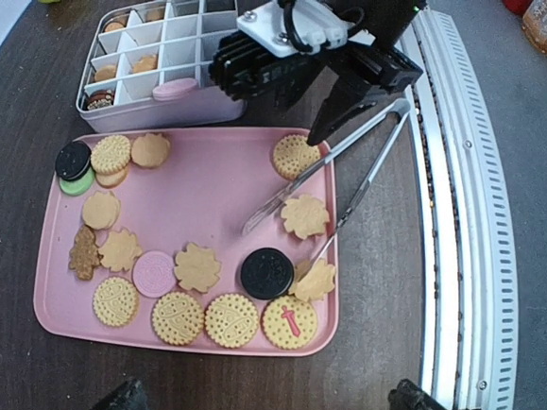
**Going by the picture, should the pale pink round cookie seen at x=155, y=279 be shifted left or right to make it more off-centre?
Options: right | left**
left

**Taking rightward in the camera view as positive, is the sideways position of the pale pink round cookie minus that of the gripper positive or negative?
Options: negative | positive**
negative

